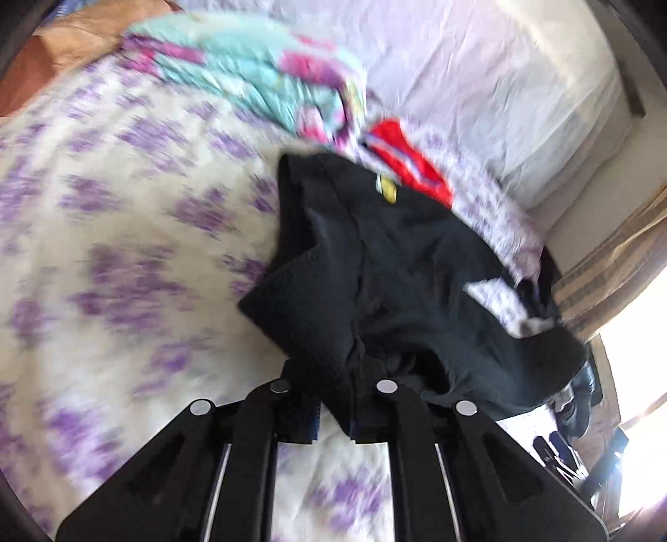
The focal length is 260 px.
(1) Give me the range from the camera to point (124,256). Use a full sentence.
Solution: Relative to the camera, point (124,256) sits at a depth of 12.2 cm.
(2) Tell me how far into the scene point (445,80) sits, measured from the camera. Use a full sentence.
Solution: The estimated depth of point (445,80) from the camera is 52.3 cm.
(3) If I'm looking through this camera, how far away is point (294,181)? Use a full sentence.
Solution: The depth of point (294,181) is 23.7 cm.
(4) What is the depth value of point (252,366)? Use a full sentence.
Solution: Relative to the camera, point (252,366) sits at a depth of 14.0 cm.
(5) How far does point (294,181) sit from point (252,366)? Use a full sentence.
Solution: The distance separating point (252,366) and point (294,181) is roughly 17.4 cm.
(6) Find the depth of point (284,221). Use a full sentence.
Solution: Seen from the camera, point (284,221) lies at a depth of 21.5 cm.
